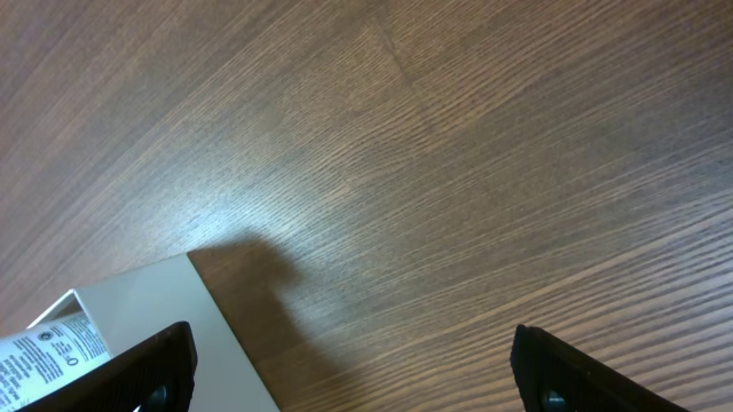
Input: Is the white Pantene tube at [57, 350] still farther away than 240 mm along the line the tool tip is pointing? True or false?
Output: False.
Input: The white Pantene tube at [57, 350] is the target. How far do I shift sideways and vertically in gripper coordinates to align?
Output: Left: 203 mm / down: 118 mm.
